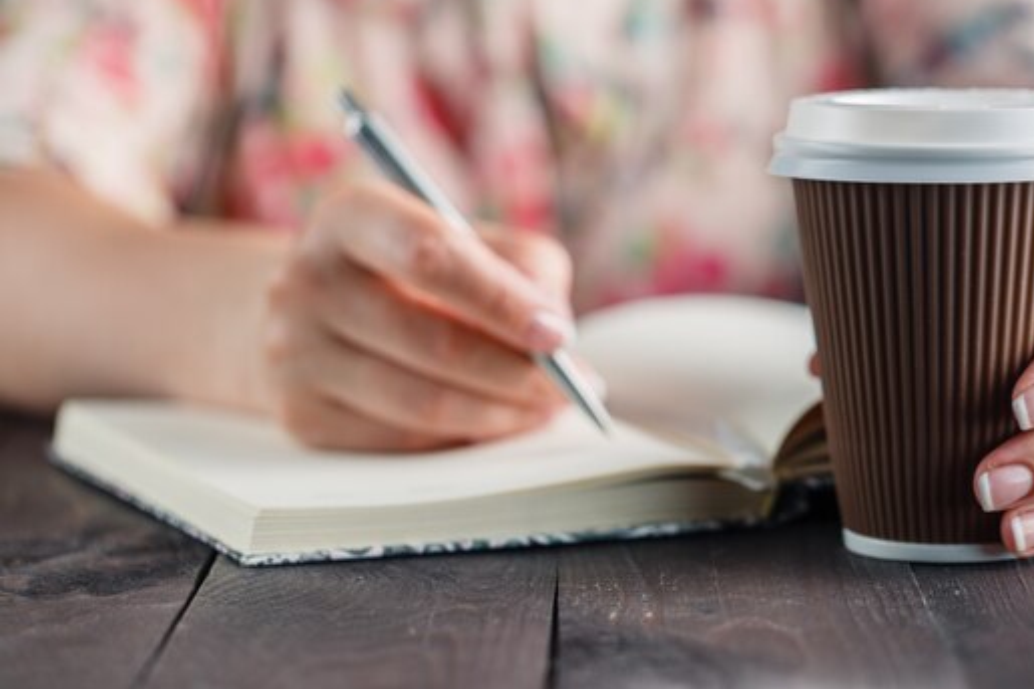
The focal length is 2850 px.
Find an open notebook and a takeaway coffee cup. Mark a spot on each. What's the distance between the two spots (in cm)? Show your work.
Open notebook: pixel (510, 489), depth ≈ 79.3 cm
Takeaway coffee cup: pixel (938, 286), depth ≈ 73.7 cm
Offset in the image plane ≈ 12.6 cm
Depth offset = 79.3 − 73.7 = 5.6 cm
Distance = √(offset in the image plane² + depth offset²) = √(12.6² + 5.6²) = 13.8 cm
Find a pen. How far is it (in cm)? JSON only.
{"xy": [452, 217], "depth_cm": 85.5}
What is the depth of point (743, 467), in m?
0.814
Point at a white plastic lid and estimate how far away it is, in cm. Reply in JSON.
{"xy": [946, 137], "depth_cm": 72.6}
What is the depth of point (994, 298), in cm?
73.9
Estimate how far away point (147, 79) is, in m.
1.121
